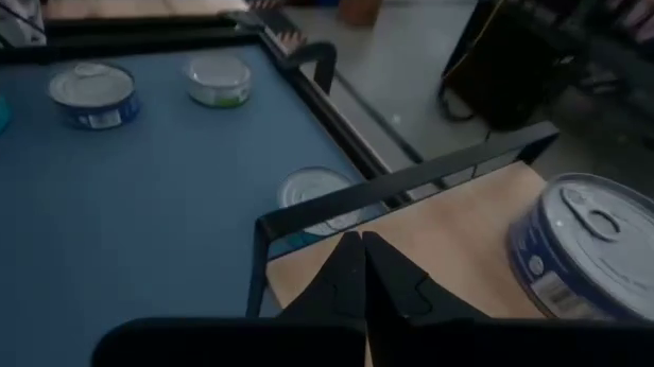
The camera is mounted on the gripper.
Please report the distance between the lens and the spot at [443, 137].
1.951 m.
When you look at this photo, can you tell me which of the two, the spot at [446, 284] or the spot at [186, 186], is positioned farther away from the camera that took it?
The farther one is the spot at [186, 186].
closer one? the spot at [268, 122] / the spot at [558, 269]
The spot at [558, 269] is closest.
